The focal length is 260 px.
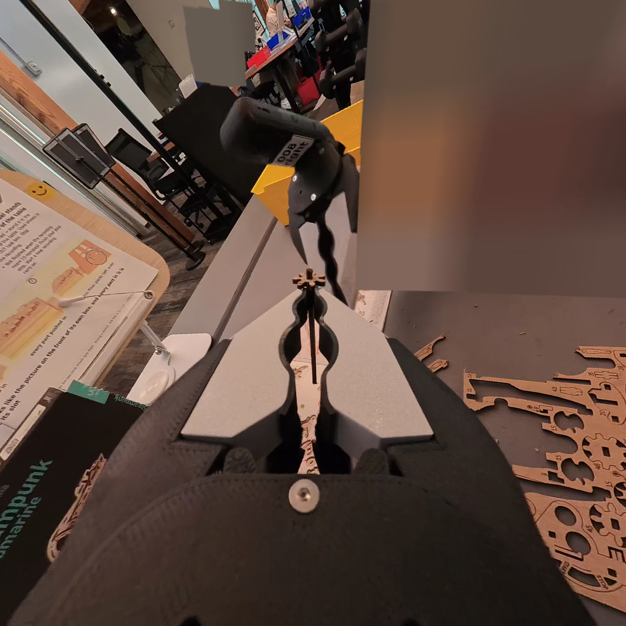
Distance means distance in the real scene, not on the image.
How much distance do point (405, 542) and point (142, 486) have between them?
0.173ft

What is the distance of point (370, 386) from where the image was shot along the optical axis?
0.077 metres

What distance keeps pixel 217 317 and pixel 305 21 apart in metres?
5.314

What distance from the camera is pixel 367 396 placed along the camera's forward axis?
0.074 m

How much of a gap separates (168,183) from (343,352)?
2.860 metres

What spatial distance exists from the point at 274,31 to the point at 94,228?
4698 millimetres

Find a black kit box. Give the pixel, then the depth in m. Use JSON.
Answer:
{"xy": [40, 474], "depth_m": 0.236}

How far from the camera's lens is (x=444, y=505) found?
4.9 centimetres

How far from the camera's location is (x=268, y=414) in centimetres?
6.9

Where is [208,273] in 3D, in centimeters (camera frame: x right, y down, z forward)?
(-26.2, -9.9, 65.8)

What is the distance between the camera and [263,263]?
554 mm

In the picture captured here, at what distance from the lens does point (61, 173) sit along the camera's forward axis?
3.338m

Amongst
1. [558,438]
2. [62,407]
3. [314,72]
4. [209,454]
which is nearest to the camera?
[209,454]

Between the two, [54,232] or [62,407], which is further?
[54,232]

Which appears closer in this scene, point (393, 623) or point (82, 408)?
point (393, 623)

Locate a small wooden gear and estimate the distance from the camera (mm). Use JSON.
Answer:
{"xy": [309, 279], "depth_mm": 136}

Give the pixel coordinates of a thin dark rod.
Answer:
(313, 338)

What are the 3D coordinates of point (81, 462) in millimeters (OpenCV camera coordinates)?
(-229, 149, 261)

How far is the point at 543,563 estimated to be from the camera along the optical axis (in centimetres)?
4.5

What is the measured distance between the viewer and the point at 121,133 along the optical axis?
93.02 inches
